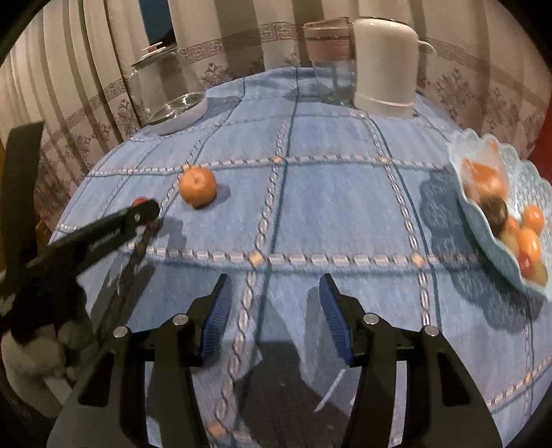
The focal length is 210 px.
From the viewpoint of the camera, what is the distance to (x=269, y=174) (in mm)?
225

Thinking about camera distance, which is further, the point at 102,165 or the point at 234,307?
the point at 102,165

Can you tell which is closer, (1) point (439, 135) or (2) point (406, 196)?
(2) point (406, 196)

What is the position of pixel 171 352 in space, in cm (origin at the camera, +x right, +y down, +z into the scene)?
(-3.5, 4.3, 5.6)

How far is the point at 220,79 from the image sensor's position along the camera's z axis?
48.7cm

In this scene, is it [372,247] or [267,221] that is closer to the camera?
[372,247]

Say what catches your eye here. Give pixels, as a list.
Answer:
- scalloped light-blue fruit bowl (480, 221)

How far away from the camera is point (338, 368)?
101 mm

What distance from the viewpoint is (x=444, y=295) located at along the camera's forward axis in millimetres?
111

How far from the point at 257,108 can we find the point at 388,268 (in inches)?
14.29

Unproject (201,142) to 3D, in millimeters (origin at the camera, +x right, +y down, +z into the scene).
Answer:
(-113, -132, 302)

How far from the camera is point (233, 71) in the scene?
48.0 cm

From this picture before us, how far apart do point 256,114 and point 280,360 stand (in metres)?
0.364

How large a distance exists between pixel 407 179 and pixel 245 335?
21.2 centimetres

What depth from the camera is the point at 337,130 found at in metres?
0.262

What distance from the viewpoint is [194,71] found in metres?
0.428

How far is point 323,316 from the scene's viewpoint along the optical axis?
124 millimetres

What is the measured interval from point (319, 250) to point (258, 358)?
0.292 feet
